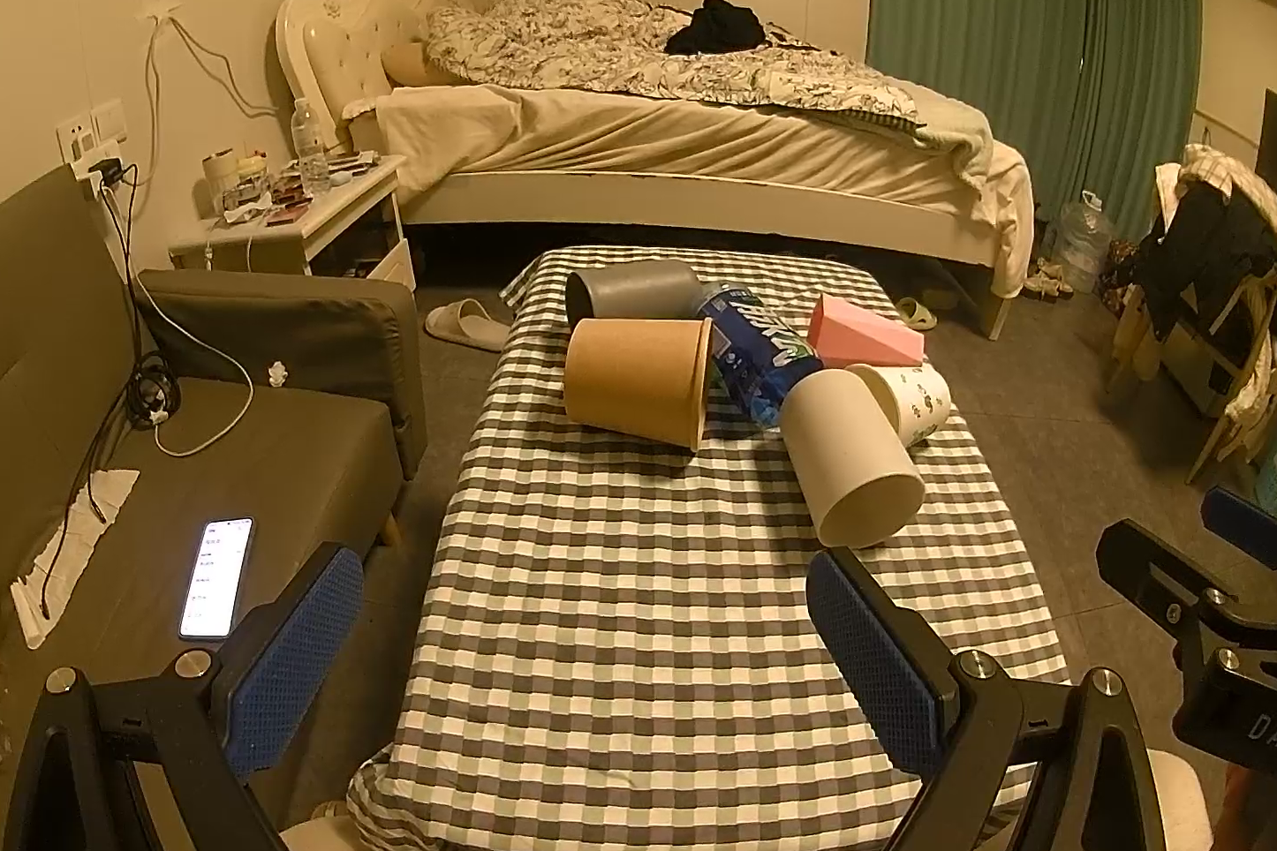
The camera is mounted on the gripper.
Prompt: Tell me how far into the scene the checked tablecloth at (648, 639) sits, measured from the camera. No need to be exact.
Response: 261 millimetres from the camera.

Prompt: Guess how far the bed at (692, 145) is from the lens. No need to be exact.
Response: Roughly 1201 millimetres.

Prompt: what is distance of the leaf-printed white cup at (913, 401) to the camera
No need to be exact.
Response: Maybe 316 millimetres.

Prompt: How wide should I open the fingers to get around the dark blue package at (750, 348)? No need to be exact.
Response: Maybe 59 millimetres.

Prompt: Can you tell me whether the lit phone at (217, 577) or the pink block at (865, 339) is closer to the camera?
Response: Closer: the pink block

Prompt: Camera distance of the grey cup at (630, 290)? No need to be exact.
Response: 410 millimetres.

